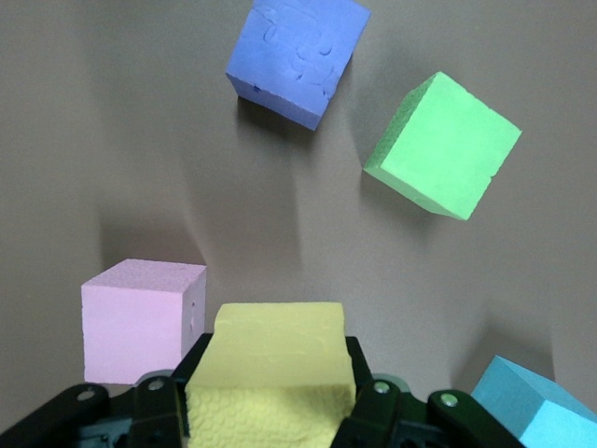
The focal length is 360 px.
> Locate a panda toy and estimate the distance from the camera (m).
This image doesn't seem to have a panda toy in it.
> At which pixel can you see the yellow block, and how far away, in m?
x=272, y=369, 0.13m
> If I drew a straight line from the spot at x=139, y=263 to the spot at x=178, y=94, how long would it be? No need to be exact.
The spot at x=178, y=94 lies at a distance from the spot at x=139, y=263 of about 0.12m.
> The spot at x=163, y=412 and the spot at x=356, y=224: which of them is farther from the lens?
Comparing how far the spot at x=163, y=412 and the spot at x=356, y=224 are from the camera, the farther is the spot at x=356, y=224.
